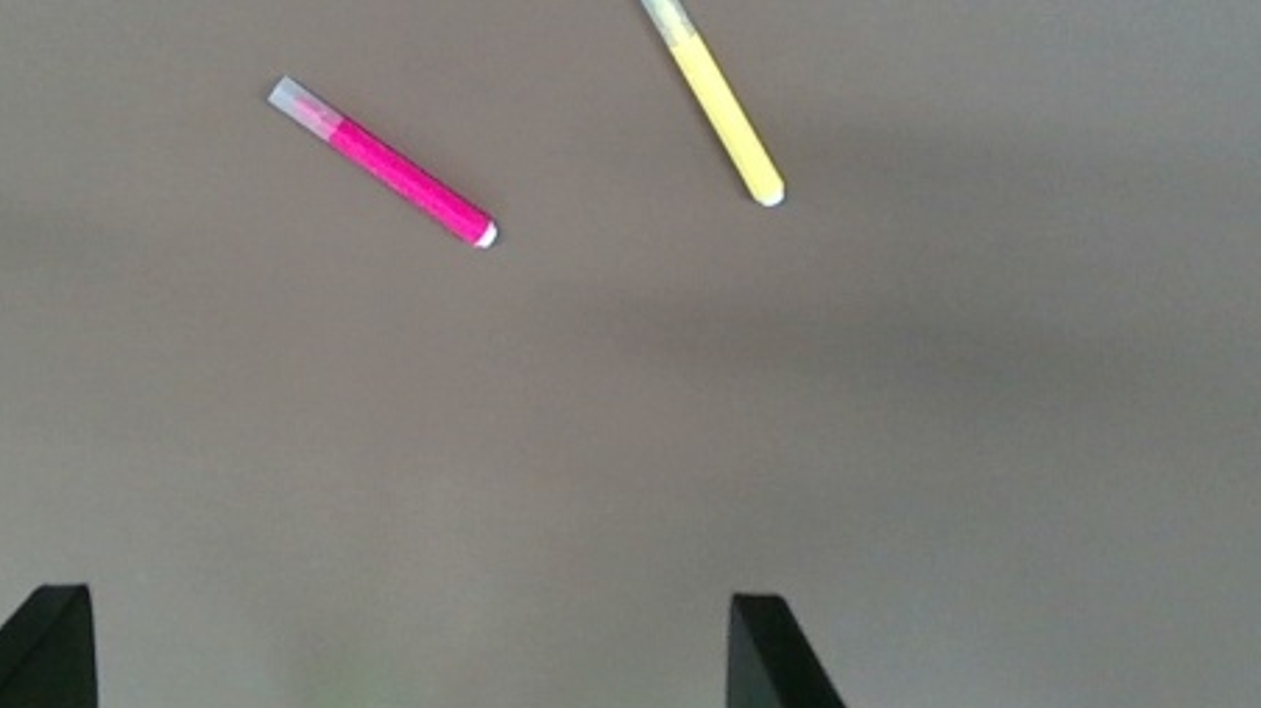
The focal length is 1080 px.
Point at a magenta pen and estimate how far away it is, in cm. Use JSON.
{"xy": [297, 98], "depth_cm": 53.6}
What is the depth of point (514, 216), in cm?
55.9
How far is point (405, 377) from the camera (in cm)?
59.1
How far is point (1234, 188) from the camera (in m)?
0.549
